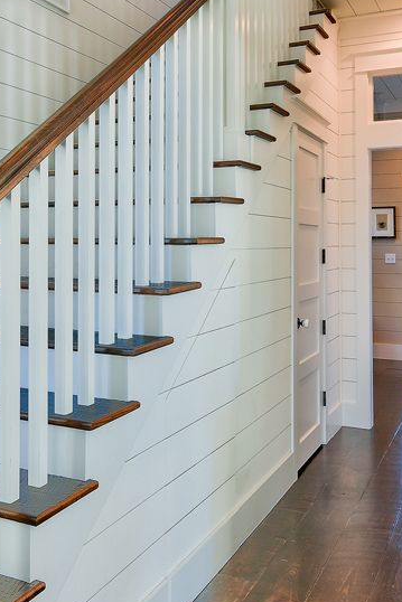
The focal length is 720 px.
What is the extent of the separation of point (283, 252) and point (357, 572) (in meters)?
1.53

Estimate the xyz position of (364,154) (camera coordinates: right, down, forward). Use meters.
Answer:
(1.20, -1.10, 5.41)

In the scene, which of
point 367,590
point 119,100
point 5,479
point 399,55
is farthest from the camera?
point 399,55

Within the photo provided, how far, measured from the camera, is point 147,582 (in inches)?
99.3

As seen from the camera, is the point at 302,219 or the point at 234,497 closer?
the point at 234,497

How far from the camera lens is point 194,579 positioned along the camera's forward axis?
2.91 meters

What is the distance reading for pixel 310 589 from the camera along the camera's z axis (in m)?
3.10

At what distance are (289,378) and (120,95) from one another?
2.33 metres

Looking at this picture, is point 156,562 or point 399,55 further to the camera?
point 399,55

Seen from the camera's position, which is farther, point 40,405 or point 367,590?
point 367,590

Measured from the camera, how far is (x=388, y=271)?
30.3 ft

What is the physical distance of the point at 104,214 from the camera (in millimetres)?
2180

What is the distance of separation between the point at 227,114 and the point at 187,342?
1.05 m

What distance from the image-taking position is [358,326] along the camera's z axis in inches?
219

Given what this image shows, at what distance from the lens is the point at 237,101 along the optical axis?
3063 mm

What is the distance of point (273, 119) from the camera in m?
3.59

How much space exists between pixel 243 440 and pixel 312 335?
1515 mm

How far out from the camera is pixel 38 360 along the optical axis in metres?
1.88

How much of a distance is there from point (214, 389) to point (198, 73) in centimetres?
127

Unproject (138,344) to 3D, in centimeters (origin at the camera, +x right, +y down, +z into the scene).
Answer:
(-21, 13, 237)

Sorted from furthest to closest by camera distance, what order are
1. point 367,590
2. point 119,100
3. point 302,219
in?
point 302,219
point 367,590
point 119,100

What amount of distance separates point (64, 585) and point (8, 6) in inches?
91.2

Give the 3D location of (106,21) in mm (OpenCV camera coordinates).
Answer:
(-522, -1564, 3851)
